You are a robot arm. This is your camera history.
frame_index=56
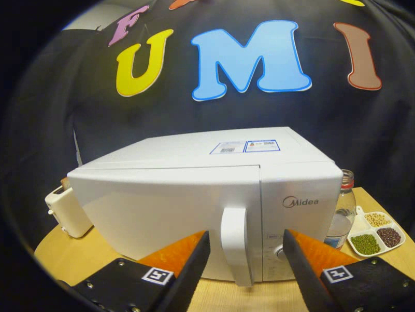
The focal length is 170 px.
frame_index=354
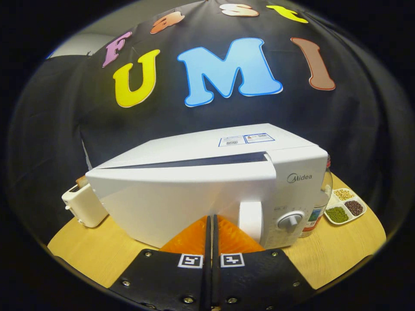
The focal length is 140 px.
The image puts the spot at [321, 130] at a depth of 40.0 centimeters.
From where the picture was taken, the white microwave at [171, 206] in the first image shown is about 14.4 centimeters away.
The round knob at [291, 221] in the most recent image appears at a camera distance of 14.1 centimeters.
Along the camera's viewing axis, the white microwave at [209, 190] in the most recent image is 12.6 centimeters out.
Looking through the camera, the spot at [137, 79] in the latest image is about 50.8 centimeters away.
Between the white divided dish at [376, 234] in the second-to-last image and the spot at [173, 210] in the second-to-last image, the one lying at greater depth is the white divided dish at [376, 234] in the second-to-last image.
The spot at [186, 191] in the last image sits 13.2 centimeters from the camera.
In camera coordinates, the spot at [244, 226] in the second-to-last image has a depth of 11.6 centimeters.
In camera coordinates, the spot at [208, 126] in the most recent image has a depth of 51.7 centimeters.
